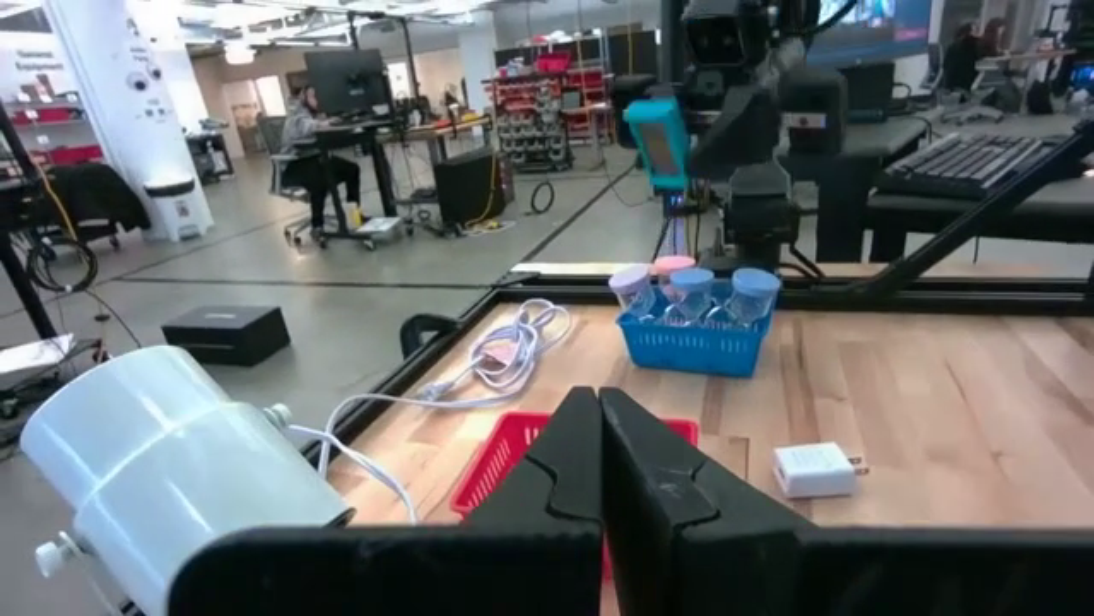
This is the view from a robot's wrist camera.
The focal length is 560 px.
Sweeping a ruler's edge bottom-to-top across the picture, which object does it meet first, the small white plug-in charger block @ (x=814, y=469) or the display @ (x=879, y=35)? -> The small white plug-in charger block
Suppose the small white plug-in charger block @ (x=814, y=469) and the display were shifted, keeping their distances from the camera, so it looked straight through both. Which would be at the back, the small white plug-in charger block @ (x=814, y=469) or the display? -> The display
